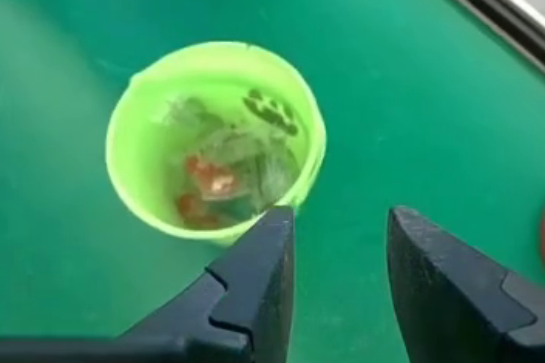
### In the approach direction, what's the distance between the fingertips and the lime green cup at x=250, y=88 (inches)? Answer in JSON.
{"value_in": 12.1}

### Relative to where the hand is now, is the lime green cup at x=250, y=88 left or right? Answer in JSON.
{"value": "left"}

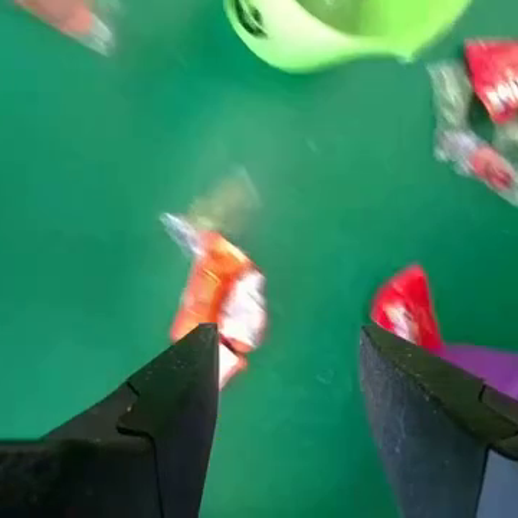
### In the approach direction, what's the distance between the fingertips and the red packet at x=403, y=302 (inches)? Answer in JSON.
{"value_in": 10.5}

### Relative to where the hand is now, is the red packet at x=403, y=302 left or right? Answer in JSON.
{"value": "right"}

